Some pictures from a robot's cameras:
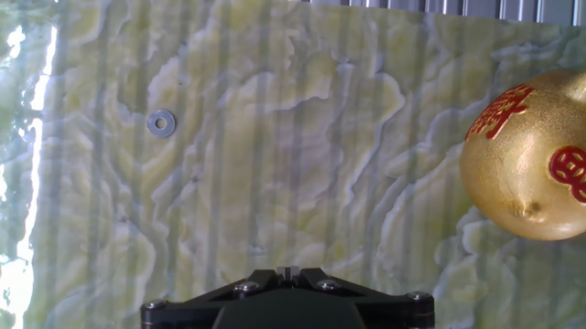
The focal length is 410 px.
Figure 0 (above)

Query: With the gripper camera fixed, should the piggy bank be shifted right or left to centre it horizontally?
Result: left
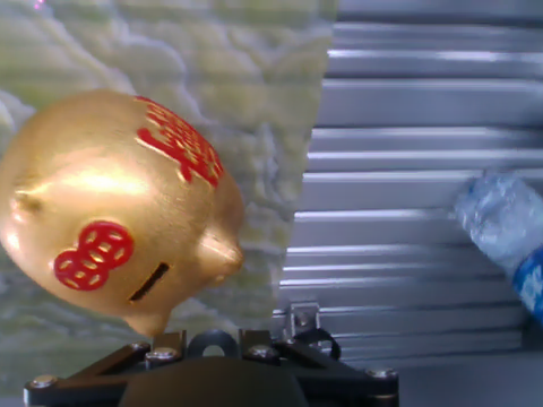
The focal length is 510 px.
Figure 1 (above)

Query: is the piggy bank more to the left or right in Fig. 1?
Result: left
